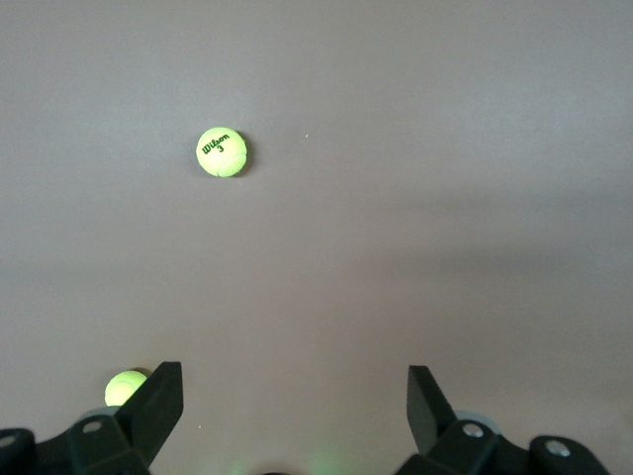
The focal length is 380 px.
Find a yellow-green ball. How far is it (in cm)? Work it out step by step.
Pixel: (221, 150)
Opposite edges: (196, 152), (245, 152)
Span in pixels = 245 - 196 = 49 px
Real span ≈ 6.7 cm
Depth = focal length · real span / span in pixels = 380 · 6.7 / 49 = 52.0 cm
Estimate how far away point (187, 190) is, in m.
0.586
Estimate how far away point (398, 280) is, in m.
0.617
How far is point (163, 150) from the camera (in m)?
0.573
